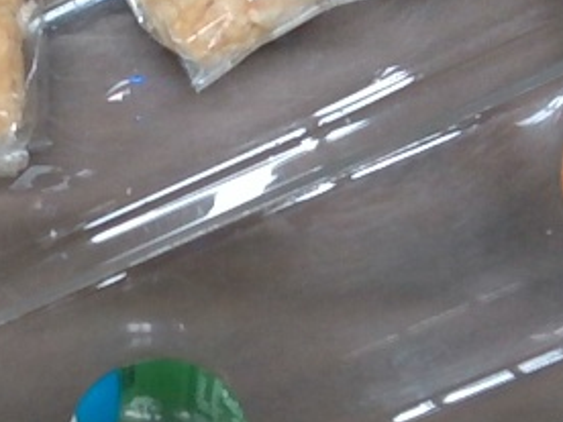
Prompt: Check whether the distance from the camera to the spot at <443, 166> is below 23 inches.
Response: Yep.

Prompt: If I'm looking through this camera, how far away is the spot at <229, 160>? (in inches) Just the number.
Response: 11.8

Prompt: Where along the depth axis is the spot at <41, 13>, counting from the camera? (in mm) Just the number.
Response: 260

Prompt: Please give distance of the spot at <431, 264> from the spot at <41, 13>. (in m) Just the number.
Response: 0.155

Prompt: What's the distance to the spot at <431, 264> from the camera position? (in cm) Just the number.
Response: 27.3

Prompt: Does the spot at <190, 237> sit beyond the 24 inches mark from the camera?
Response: Nope.

